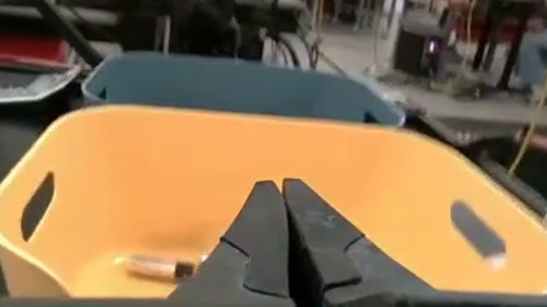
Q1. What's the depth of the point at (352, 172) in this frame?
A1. about 0.38 m

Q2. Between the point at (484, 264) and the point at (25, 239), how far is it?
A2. about 0.27 m

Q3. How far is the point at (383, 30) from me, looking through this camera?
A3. about 5.00 m

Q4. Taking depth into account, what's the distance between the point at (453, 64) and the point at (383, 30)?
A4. about 0.78 m

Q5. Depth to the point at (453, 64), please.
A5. about 4.87 m

